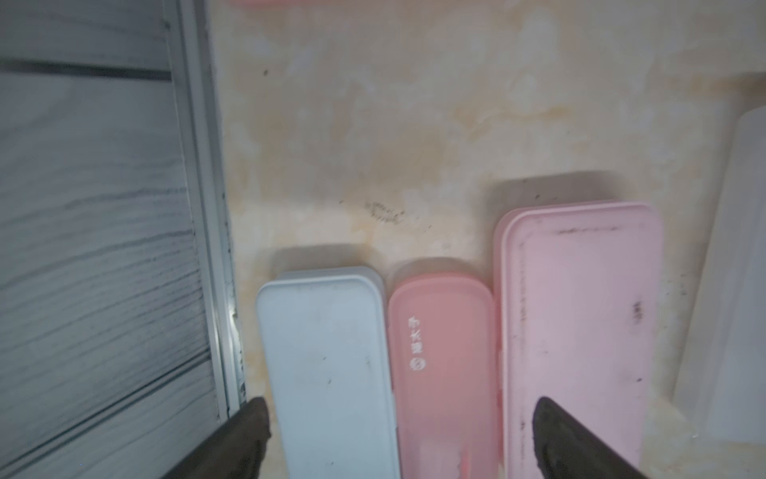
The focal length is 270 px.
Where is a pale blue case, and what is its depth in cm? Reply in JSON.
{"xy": [326, 373], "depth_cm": 19.3}
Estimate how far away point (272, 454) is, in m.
0.247
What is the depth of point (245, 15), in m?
0.176
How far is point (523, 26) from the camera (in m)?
0.161
